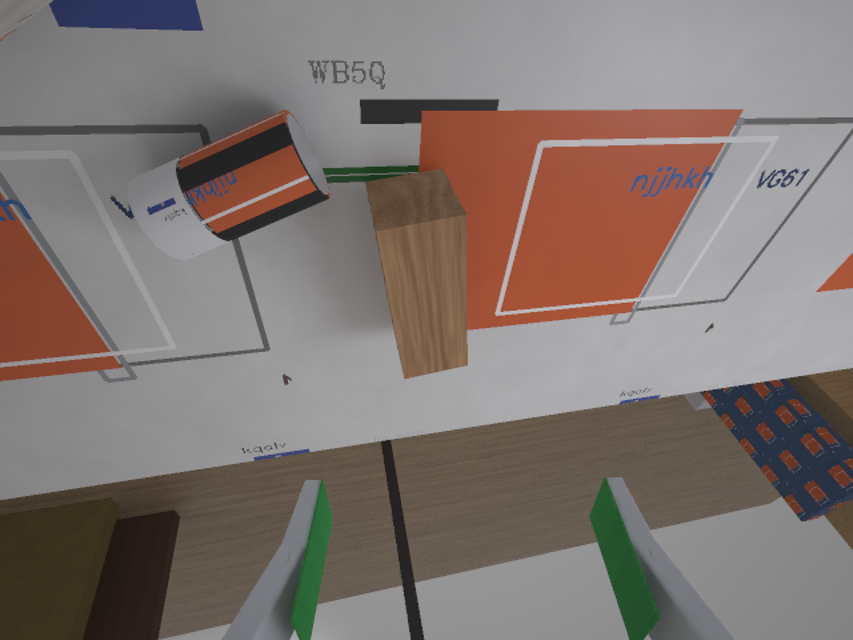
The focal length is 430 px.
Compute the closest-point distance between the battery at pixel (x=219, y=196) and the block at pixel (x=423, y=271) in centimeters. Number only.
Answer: 1.6
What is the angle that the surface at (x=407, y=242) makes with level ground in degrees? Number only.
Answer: 0
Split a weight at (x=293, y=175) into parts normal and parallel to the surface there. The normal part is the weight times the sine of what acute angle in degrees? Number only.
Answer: 81
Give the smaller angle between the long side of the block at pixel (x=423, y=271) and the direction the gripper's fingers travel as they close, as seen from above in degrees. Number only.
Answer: 86
